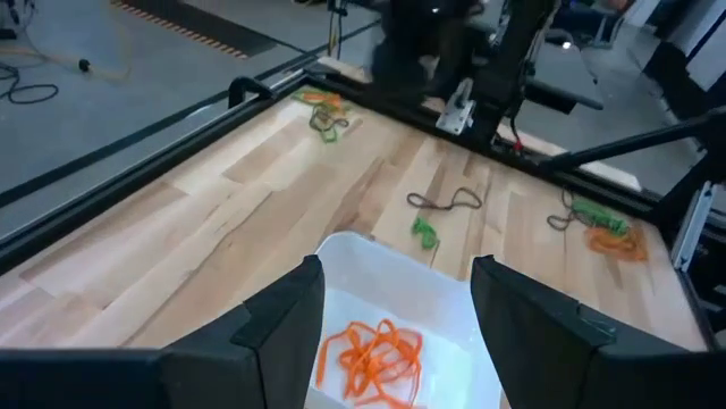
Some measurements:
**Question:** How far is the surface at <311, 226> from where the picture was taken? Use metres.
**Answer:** Around 0.466 m

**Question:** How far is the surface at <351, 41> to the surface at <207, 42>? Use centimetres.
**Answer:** Around 128.6 cm

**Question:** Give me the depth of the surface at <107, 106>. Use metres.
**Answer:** Around 1.990 m

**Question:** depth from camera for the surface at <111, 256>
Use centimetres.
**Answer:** Around 37.0 cm

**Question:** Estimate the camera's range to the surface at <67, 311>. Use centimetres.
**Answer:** Around 32.1 cm

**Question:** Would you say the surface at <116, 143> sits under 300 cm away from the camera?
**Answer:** Yes

